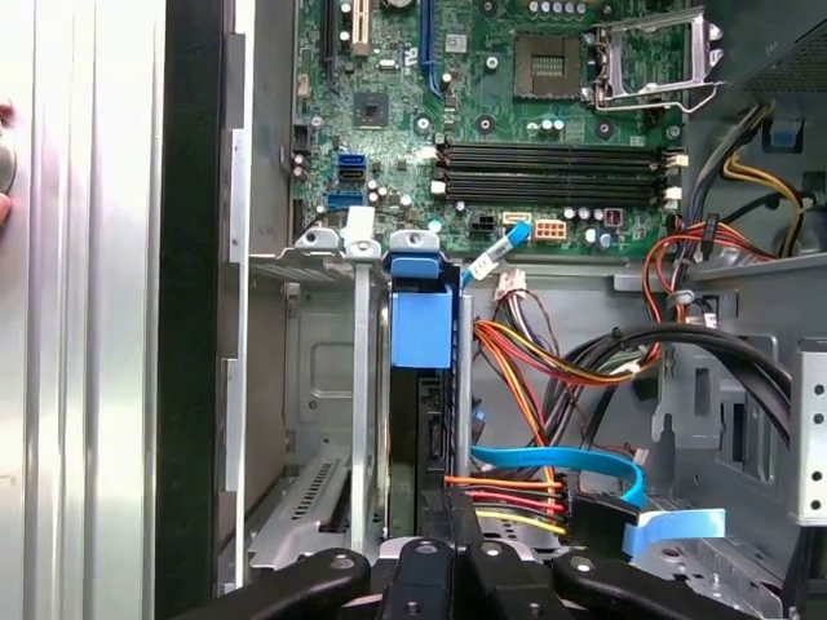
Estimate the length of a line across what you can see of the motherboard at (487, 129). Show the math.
Physical size ≈ 24.2 cm
Edges: (293, 129), (681, 129)
Apparent size = 681 - 293 = 388 px
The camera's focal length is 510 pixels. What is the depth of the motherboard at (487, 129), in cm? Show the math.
Distance from the camera = focal length * physical size / apparent size = 510 * 24.2 / 388 = 31.8 cm
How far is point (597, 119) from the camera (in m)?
0.32
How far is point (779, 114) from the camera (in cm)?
32.1
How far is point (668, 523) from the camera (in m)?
0.14
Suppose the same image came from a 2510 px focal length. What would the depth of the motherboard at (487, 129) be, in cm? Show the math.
Distance from the camera = focal length * physical size / apparent size = 2510 * 24.2 / 388 = 156.6 cm
